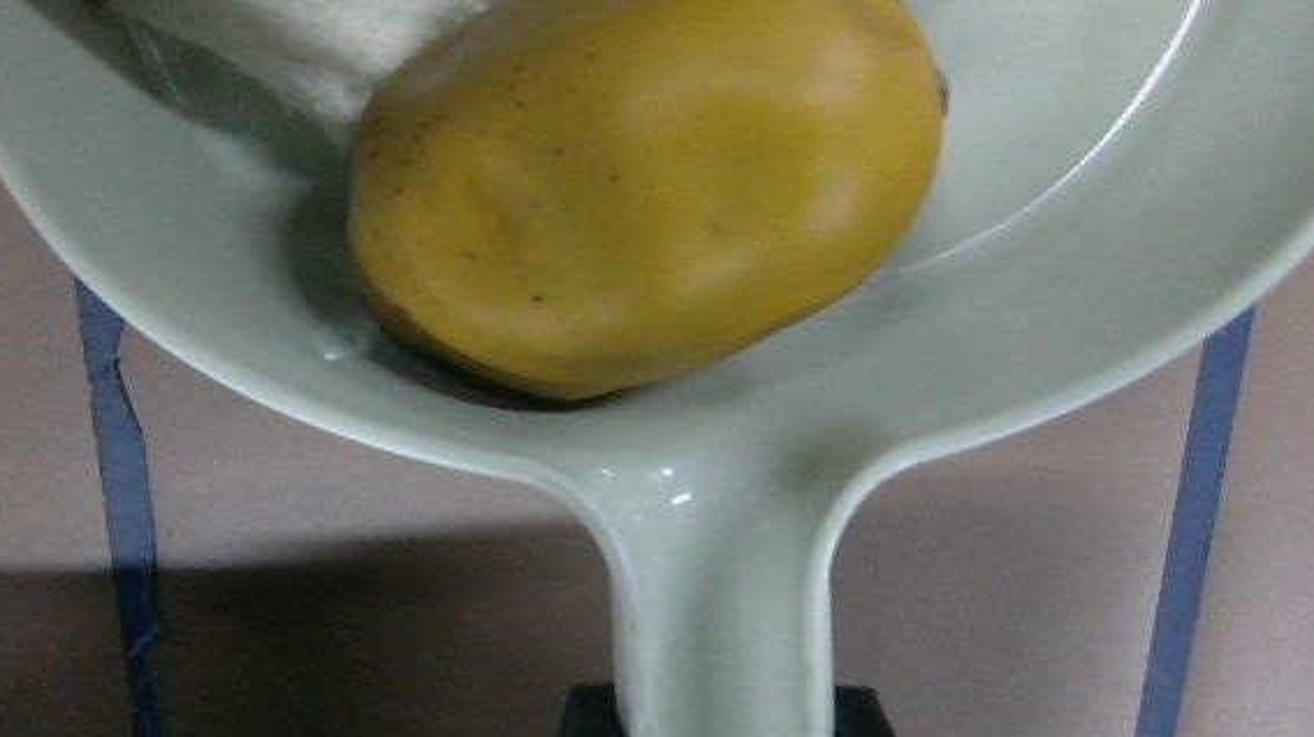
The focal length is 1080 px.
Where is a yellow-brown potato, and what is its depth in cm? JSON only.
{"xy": [663, 151], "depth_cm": 15.1}
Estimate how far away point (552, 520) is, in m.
0.241
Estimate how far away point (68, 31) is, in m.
0.166
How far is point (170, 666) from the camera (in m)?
0.247
